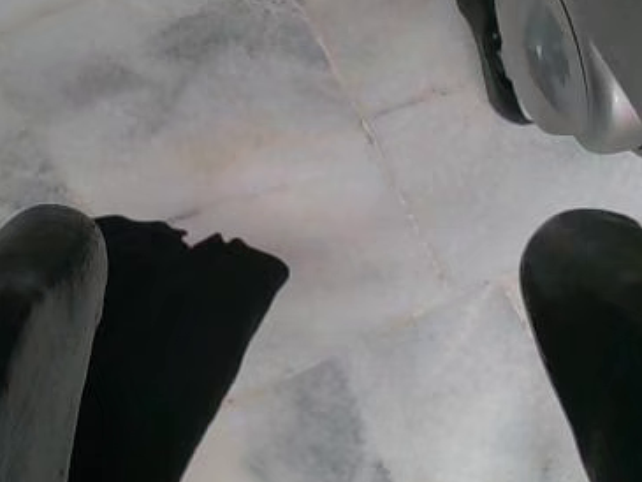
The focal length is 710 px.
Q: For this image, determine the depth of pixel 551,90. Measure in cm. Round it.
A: Pixel 551,90 sits about 29 centimetres away.
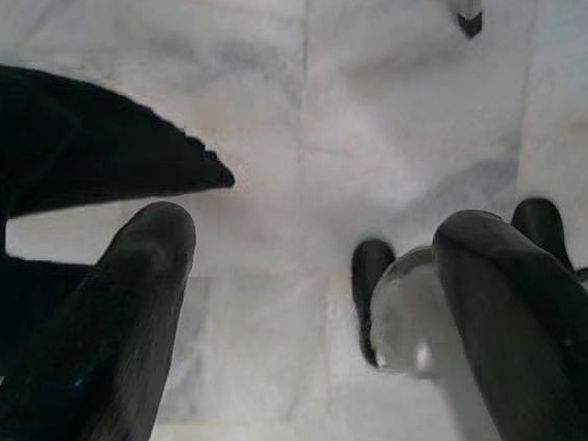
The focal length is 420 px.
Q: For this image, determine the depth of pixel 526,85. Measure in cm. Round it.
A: Pixel 526,85 sits about 57 centimetres away.
